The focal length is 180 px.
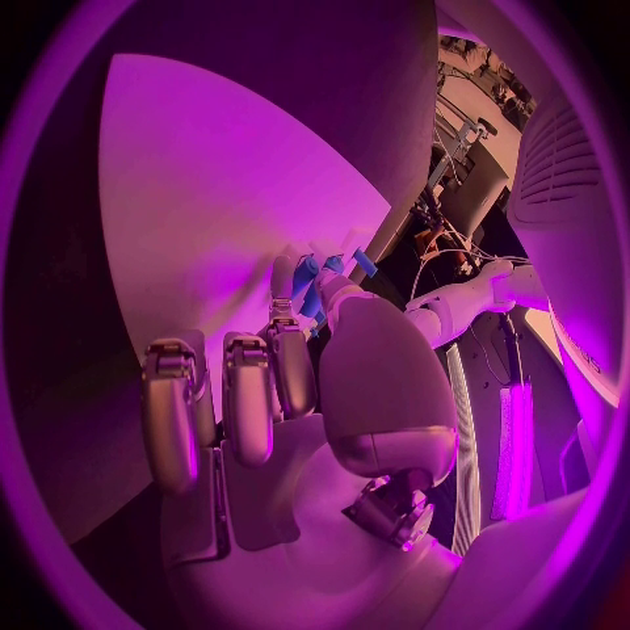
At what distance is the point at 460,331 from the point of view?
0.345 metres

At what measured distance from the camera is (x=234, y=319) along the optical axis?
132 millimetres

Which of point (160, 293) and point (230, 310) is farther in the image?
point (230, 310)

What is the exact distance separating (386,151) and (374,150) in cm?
3.4

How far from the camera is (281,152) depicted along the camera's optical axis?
71 mm

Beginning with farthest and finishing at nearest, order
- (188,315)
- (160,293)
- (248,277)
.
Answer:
(248,277) → (188,315) → (160,293)

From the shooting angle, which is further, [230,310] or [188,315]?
[230,310]

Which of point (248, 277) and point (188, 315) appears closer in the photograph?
point (188, 315)

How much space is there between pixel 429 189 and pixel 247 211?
80.3cm

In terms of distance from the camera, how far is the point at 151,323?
2.68 inches

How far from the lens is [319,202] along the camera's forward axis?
12.3 centimetres

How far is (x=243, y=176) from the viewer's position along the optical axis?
0.214 ft

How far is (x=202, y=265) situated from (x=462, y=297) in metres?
0.524

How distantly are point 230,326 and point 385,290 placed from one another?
2.491 metres

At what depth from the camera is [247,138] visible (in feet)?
0.179

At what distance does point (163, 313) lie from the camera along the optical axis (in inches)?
2.82

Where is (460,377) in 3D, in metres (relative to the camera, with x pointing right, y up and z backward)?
(2.277, -0.765, -2.052)

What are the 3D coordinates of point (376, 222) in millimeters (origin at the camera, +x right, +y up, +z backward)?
(116, 130, -283)

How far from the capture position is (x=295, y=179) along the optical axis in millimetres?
90

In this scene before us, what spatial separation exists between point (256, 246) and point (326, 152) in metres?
0.064

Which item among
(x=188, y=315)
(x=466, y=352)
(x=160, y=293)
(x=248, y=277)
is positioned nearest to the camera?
(x=160, y=293)

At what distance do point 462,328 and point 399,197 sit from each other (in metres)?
0.301

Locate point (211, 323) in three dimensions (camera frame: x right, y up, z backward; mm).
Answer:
(-68, -5, -111)
